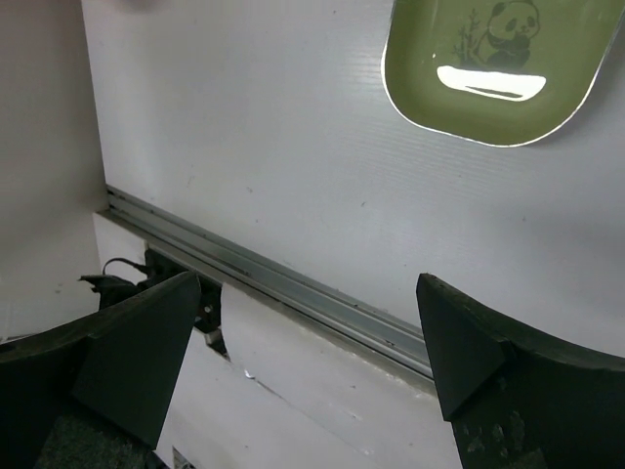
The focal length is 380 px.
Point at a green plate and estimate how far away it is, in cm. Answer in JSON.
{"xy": [489, 72], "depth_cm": 28.3}
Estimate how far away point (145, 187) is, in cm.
63.1
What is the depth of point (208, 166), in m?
0.515
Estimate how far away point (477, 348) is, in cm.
9.2
